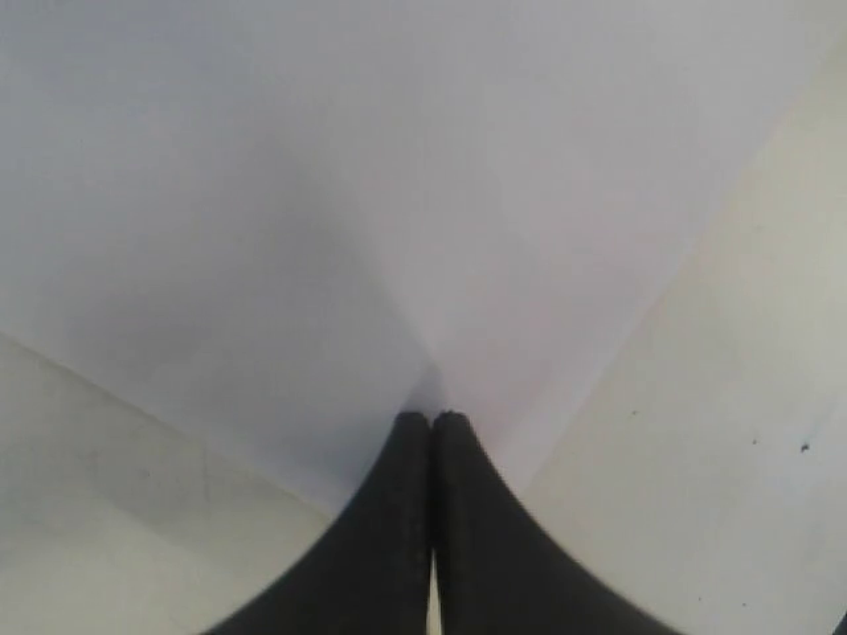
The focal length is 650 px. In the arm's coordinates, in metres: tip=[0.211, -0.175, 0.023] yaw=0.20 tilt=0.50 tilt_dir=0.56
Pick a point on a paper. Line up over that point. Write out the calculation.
Paper: at (295, 221)
Where the gripper would land: (418, 451)
Offset right in the image ≈ -0.024 m
Offset up in the image ≈ 0.045 m
Image right, in the arm's axes = (cos(yaw), sin(yaw)) = (cos(0.20), sin(0.20)) = (0.980, 0.199)
Image up, in the arm's axes = (-sin(yaw), cos(yaw)) = (-0.199, 0.980)
Move = offset right · image right + offset up · image up = -0.024 · (0.980, 0.199) + 0.045 · (-0.199, 0.980) = (-0.032, 0.039) m
Goal = tip + move = (0.211, -0.175) + (-0.032, 0.039) = (0.179, -0.136) m
Length of the move = √((-0.032)² + 0.039²) = 0.050 m
Already lined up (within 0.02 m)? 0.050 ≥ 0.02, so no
